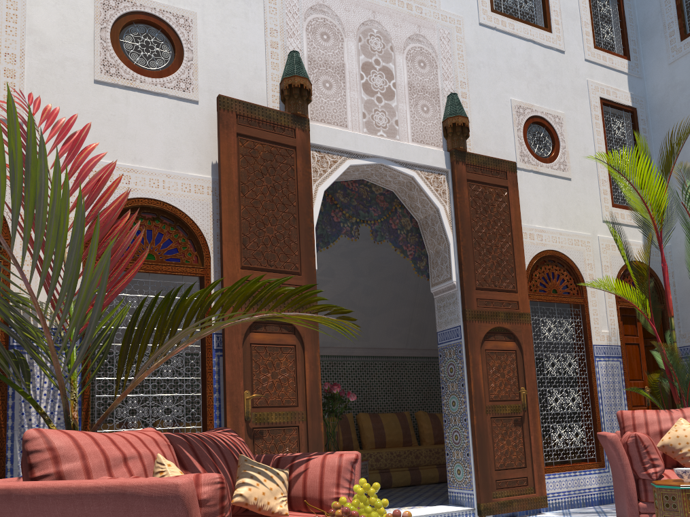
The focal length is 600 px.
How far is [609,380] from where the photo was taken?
4502mm

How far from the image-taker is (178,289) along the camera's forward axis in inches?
95.3

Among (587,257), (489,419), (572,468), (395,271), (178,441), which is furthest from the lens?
(395,271)

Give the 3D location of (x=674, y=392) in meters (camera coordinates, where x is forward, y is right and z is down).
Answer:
(3.79, 2.15, 0.87)

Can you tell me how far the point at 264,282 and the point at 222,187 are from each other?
3.14 feet

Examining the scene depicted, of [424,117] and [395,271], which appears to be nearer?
[424,117]

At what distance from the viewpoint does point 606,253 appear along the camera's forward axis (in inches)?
191

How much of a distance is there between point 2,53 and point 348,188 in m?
2.09

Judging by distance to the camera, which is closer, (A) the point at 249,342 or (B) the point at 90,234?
(B) the point at 90,234

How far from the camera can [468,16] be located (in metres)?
4.80

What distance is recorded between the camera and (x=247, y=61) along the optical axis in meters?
3.80

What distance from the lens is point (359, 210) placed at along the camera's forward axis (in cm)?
419

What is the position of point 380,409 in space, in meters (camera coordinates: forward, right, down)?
(6.13, 0.37, 1.59)

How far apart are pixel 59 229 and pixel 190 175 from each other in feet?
5.16

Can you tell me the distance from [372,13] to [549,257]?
2.15m

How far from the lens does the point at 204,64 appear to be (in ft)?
12.0

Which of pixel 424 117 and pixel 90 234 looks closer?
pixel 90 234

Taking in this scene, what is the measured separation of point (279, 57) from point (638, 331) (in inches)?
137

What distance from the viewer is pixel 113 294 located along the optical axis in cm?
214

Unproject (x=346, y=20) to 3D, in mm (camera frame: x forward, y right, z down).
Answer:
(4226, 9, -1546)

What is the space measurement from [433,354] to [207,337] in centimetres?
390

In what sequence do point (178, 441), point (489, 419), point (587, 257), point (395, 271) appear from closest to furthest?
1. point (178, 441)
2. point (489, 419)
3. point (587, 257)
4. point (395, 271)

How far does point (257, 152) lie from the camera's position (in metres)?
3.54
